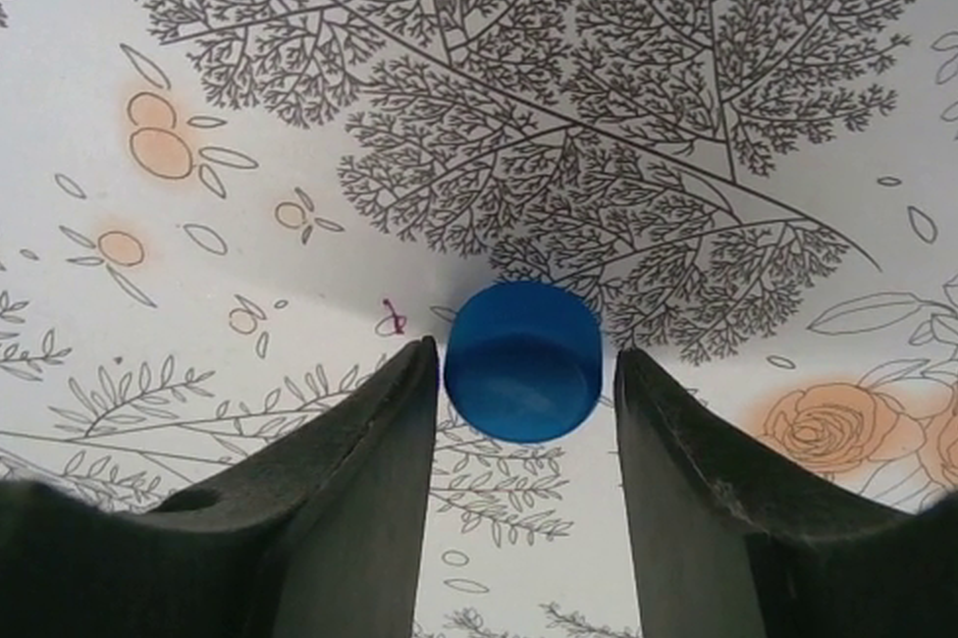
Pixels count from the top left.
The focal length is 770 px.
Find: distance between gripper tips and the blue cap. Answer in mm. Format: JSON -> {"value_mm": 15}
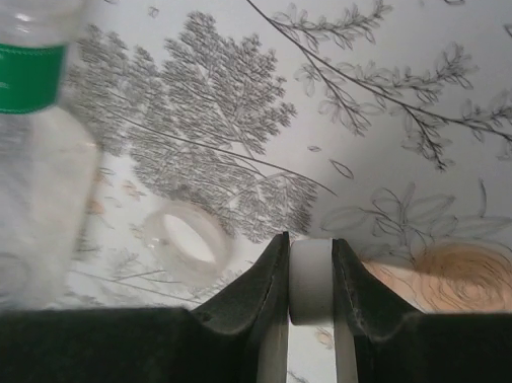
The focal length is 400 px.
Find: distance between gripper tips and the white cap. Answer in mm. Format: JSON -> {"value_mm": 21}
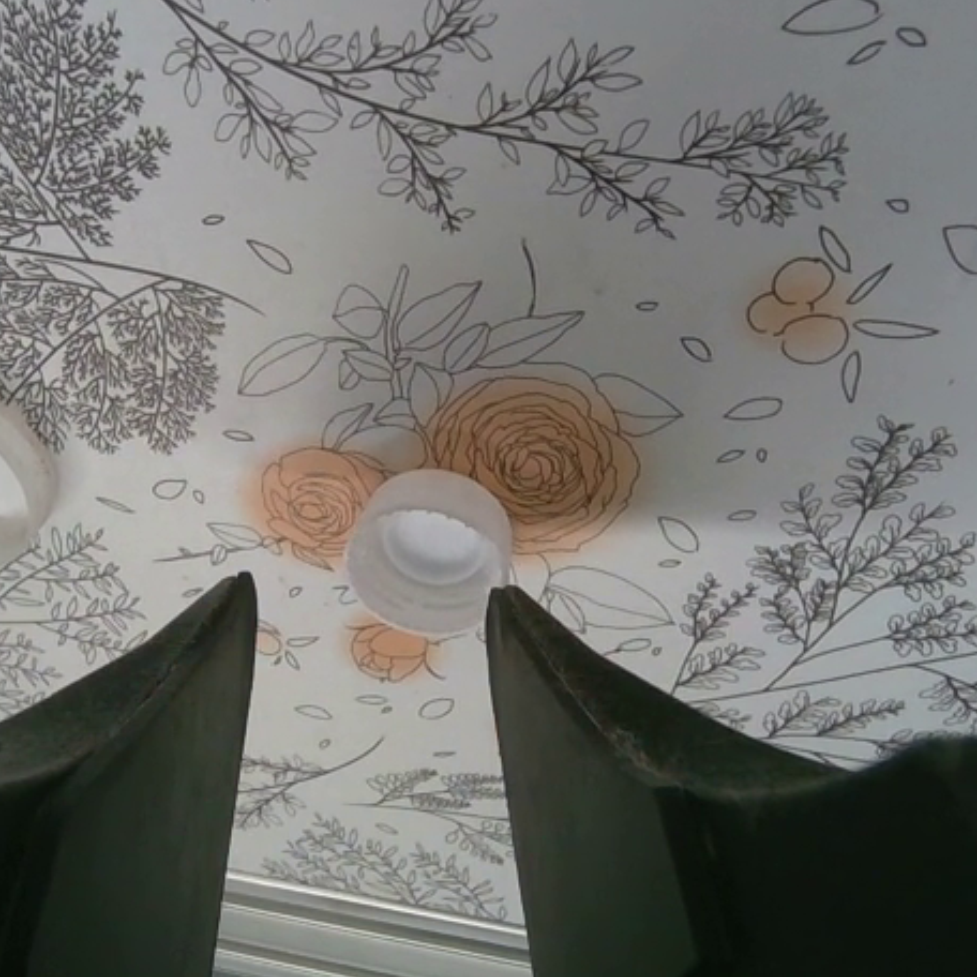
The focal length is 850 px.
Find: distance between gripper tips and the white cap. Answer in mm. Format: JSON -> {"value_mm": 16}
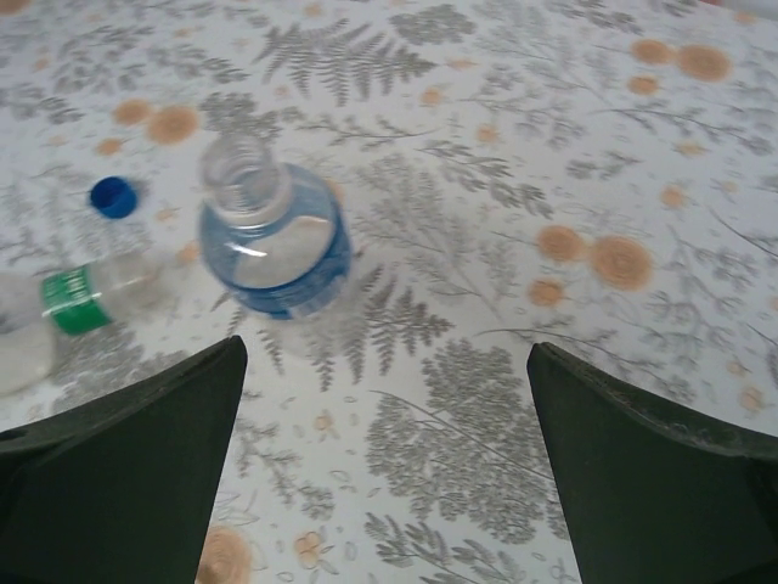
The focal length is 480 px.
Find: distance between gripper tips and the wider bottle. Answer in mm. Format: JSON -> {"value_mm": 233}
